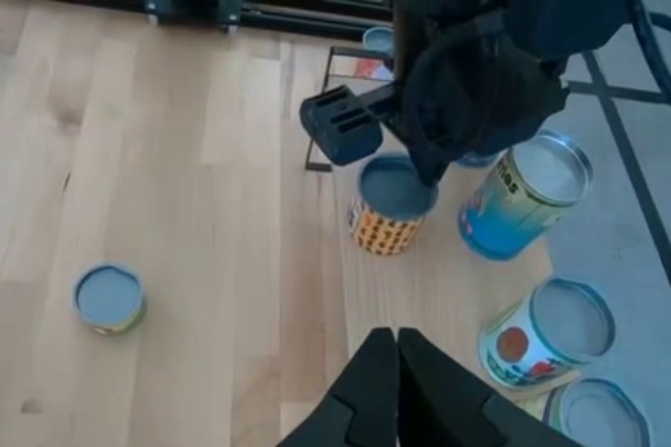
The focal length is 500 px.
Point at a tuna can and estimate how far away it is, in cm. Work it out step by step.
Location: (110, 298)
Opposite edges: (74, 299), (143, 299)
Span in pixels = 143 - 74 = 69 px
Physical span ≈ 6.4 cm
Depth = focal length * physical span / span in pixels = 500 * 6.4 / 69 = 46.4 cm
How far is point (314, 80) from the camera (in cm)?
70.0
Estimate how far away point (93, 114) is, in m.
0.602
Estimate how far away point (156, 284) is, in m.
0.527
